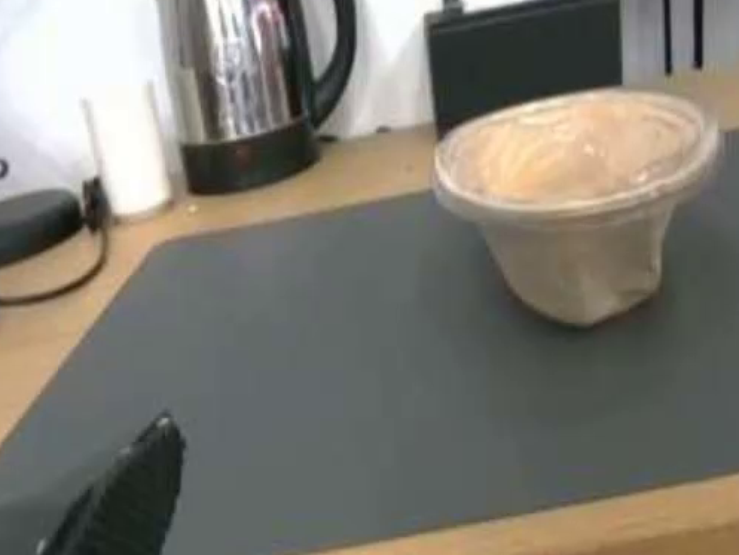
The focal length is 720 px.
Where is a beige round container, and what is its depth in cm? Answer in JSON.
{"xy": [580, 220], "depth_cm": 31.7}
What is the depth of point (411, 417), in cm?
33.9
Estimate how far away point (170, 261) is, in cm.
59.8
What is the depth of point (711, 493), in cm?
26.2
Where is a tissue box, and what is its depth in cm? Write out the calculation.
Location: (531, 49)
Edges: (429, 75), (620, 41)
Apparent size = √((620 - 429)² + (75 - 41)²) = 194 px
Real size ≈ 20.2 cm
Depth = focal length · real size / apparent size = 720 · 20.2 / 194 = 75.0 cm
